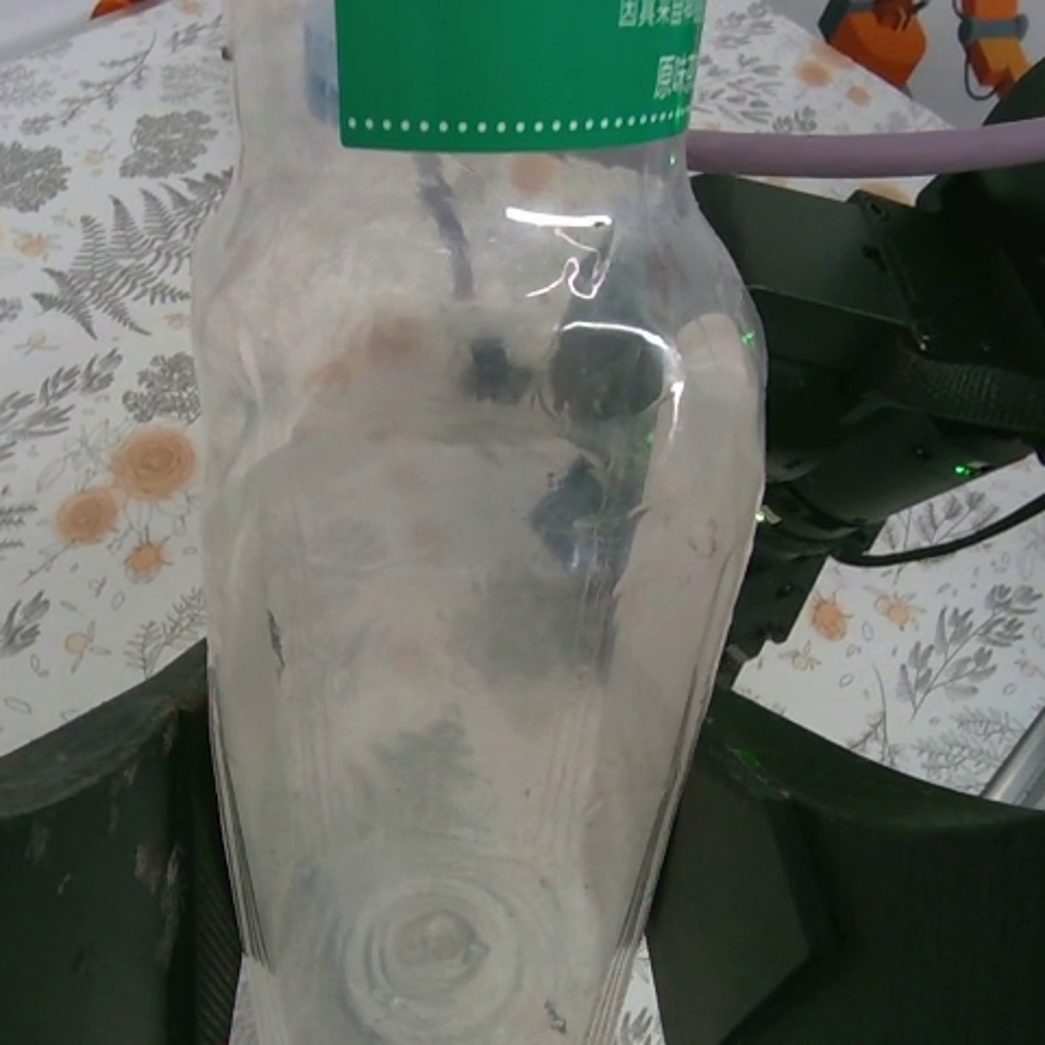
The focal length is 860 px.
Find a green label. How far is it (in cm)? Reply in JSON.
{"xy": [438, 75], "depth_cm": 6.1}
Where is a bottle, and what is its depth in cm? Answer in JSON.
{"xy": [477, 342], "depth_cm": 6.9}
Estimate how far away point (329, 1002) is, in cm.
10.3
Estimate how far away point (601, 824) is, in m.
0.092
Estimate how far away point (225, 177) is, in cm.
53.0
